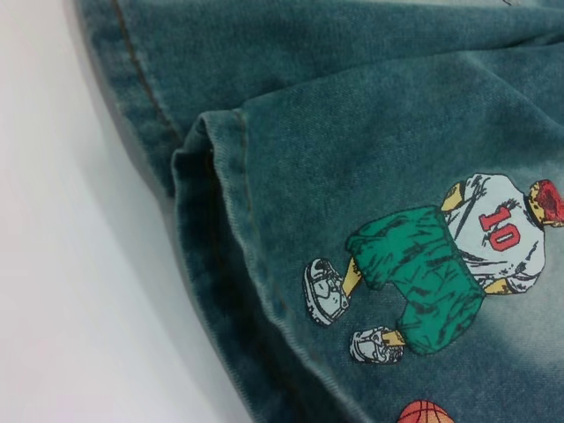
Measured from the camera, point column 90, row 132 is 19.5 cm away.
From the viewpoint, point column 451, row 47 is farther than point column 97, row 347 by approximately 9.1 cm.
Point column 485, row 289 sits 24.2 cm from the camera.
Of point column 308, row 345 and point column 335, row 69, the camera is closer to point column 308, row 345.
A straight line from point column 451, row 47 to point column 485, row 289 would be 11.7 cm long.
